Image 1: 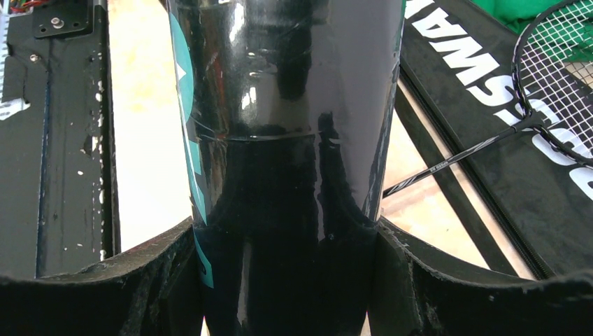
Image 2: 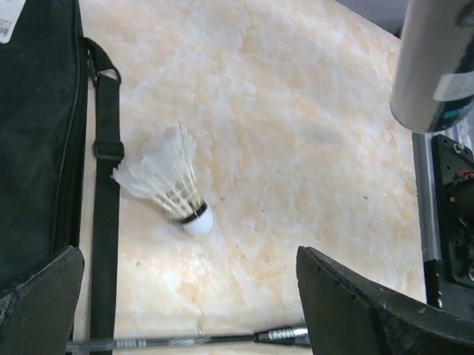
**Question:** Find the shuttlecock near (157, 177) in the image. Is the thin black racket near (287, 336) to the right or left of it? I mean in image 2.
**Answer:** right

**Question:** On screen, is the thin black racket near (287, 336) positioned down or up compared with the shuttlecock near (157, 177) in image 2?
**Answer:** down

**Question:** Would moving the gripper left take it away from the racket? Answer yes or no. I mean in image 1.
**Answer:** yes

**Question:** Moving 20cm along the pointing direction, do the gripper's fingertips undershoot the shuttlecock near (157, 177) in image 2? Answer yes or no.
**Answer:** no

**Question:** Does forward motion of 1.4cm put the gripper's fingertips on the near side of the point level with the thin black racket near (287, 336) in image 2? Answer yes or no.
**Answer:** yes

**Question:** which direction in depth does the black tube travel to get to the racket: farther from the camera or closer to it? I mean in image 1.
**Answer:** farther

